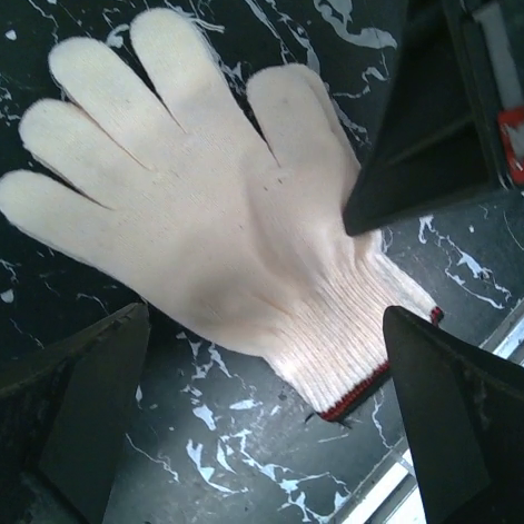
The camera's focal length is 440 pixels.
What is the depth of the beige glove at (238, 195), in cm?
20.6
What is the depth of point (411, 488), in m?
0.24
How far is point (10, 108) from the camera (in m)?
0.21
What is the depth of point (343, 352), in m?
0.20
